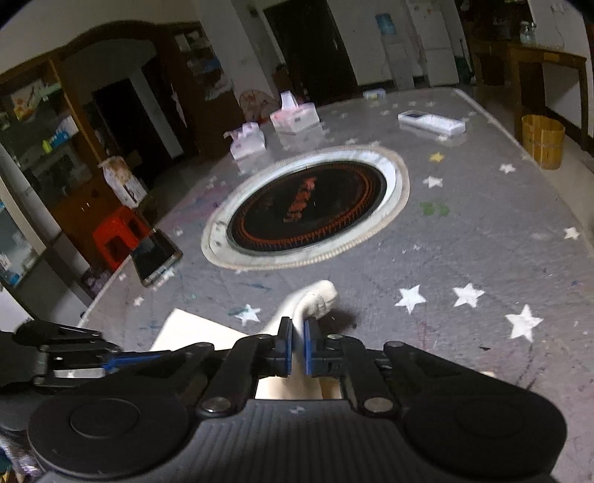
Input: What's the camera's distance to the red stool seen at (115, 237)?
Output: 167.3 cm
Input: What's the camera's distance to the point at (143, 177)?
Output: 389.5 cm
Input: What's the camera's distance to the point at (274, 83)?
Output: 362.1 cm
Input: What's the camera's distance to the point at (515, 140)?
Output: 31.4 cm
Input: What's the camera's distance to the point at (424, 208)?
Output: 27.4 cm
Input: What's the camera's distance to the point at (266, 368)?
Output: 9.2 cm
